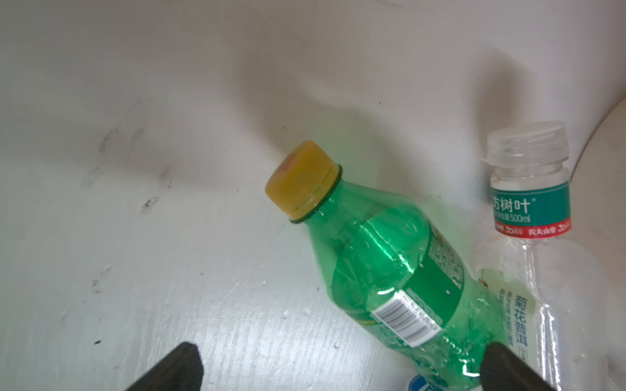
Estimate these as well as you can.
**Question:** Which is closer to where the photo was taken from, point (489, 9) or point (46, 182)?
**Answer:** Point (46, 182).

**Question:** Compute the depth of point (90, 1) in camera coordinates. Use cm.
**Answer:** Roughly 12.5 cm.

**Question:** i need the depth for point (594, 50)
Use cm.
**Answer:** Roughly 18.8 cm.

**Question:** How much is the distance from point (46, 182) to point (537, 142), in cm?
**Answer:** Roughly 23.6 cm.

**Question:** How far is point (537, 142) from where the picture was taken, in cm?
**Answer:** Roughly 14.5 cm.

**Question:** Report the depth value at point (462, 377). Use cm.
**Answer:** Roughly 14.2 cm.

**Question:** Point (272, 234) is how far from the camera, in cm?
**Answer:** Roughly 16.0 cm.

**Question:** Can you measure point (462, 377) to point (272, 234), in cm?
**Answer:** Roughly 12.2 cm.

